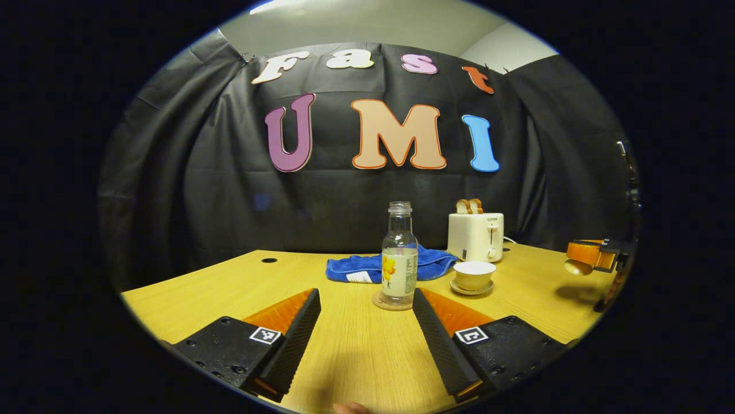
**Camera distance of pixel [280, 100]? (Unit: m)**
Maybe 0.589 meters.

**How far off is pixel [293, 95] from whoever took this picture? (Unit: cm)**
I'd estimate 59.0 centimeters.

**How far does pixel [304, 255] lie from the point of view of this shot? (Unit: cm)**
Around 60.9 centimeters.

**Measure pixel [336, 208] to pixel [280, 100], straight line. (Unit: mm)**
My estimate is 592 millimeters.

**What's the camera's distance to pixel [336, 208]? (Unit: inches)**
Its depth is about 24.6 inches.

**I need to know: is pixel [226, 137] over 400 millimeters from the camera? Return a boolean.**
true

